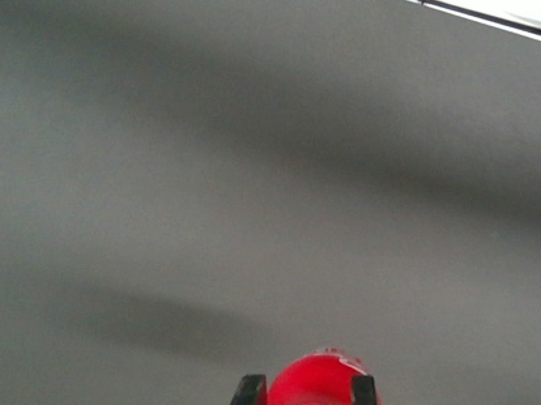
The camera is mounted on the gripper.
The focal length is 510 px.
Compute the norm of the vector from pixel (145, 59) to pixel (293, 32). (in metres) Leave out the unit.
0.158

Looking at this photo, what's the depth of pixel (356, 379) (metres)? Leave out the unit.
0.139

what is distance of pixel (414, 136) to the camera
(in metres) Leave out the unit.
0.538

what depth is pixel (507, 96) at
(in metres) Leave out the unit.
0.533

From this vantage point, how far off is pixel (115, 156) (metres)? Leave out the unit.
0.557

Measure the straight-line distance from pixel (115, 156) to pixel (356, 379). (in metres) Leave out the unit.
0.468

